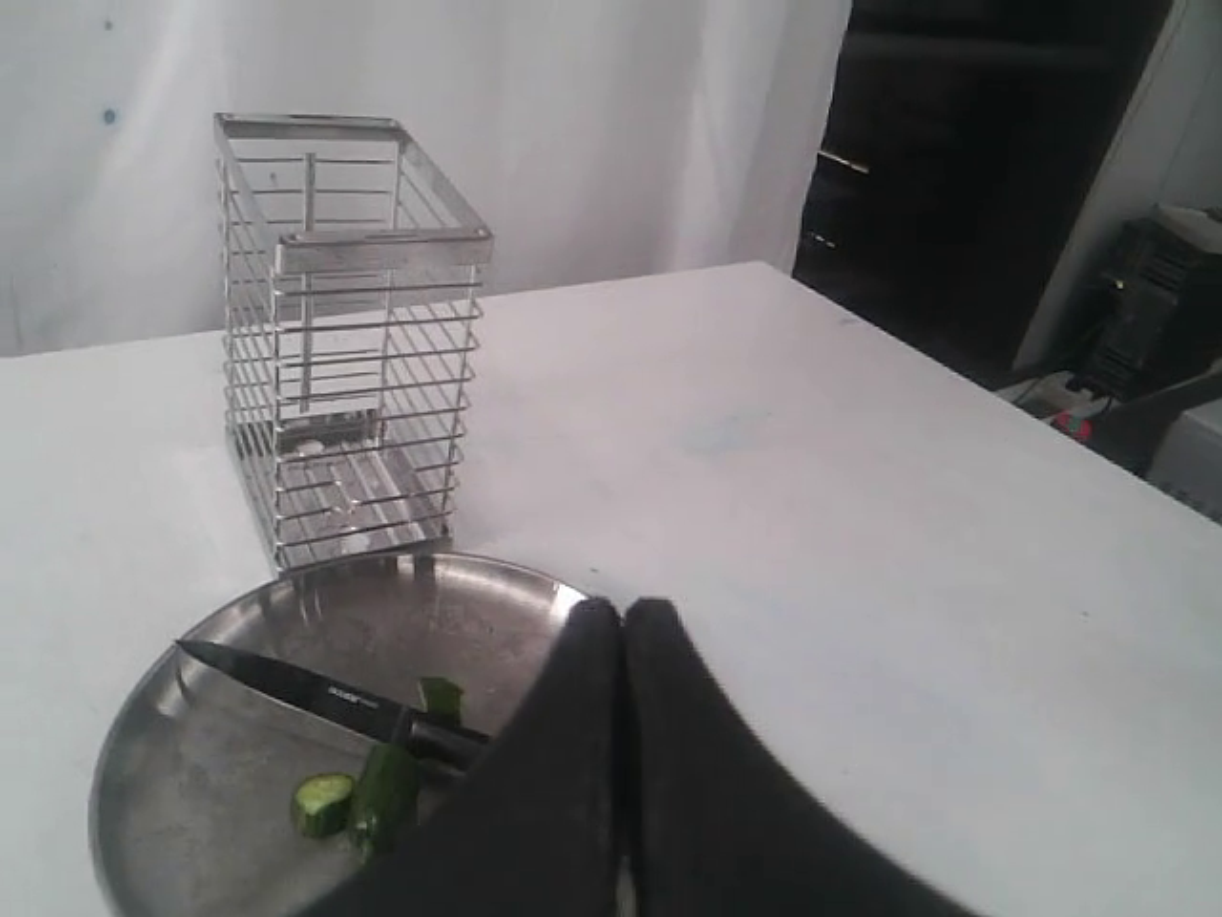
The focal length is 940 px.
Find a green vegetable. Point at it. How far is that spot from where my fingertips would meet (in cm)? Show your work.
Where the fingertips would meet: at (621, 666), depth ≈ 12.0 cm
Green vegetable: at (319, 797), depth ≈ 39.5 cm
Ahead = object depth − fingertip depth = 39.5 − 12.0 = 27.5 cm
Right of the fingertips ≈ -12.2 cm
Down from the fingertips ≈ 12.7 cm
Straight-line distance = √(ahead² + right² + down²) = √(27.5² + (-12.2)² + 12.7²) = 32.7 cm
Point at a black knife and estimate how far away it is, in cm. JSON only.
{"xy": [388, 721], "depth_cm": 42.9}
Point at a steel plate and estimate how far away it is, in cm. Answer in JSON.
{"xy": [201, 765], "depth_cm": 41.0}
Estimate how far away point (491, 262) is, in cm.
94.8
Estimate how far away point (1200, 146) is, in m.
2.147
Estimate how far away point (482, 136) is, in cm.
86.9
